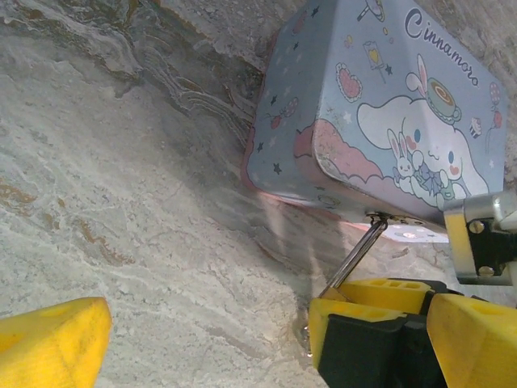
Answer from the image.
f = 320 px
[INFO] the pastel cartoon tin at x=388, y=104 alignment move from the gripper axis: 6.5 cm to the right, 4.2 cm up.
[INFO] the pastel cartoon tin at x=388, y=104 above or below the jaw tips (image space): Above.
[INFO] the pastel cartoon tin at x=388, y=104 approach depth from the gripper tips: 10.5 cm.
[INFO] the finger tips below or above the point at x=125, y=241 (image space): Below.
